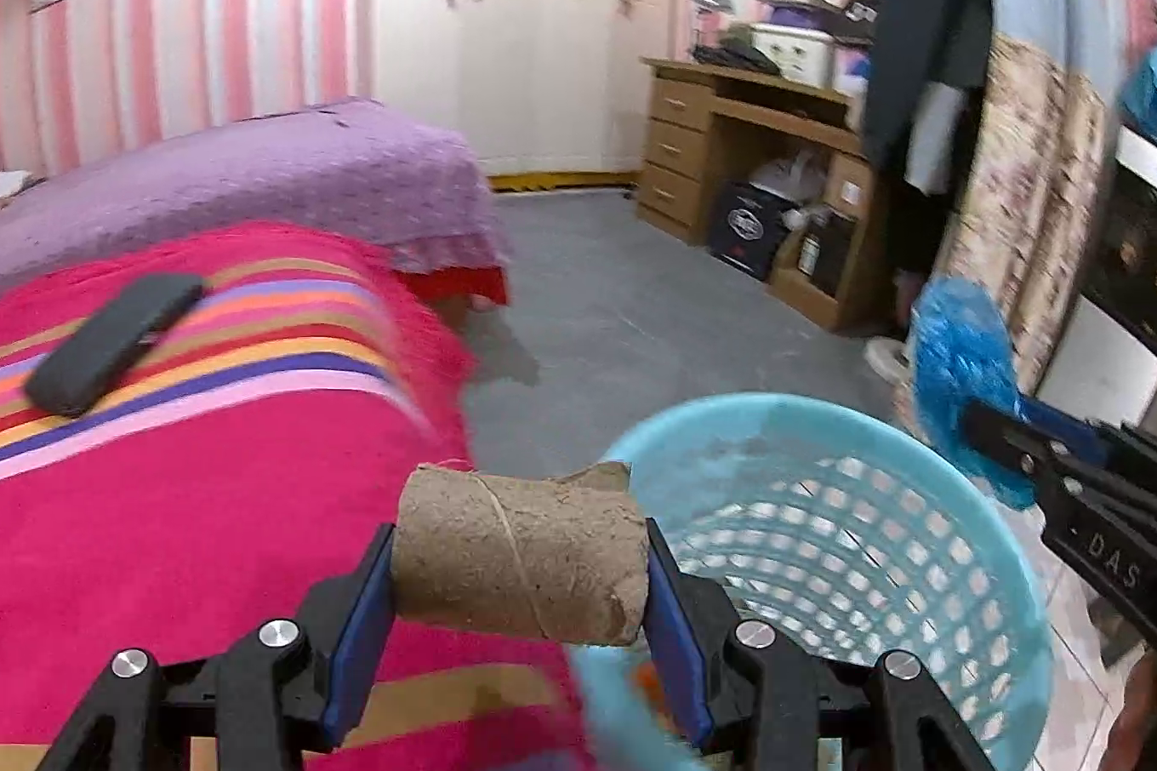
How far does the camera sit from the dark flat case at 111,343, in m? 0.267 meters
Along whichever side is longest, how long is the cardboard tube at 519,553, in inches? 2.1 inches
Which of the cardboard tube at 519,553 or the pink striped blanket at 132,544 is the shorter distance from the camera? The cardboard tube
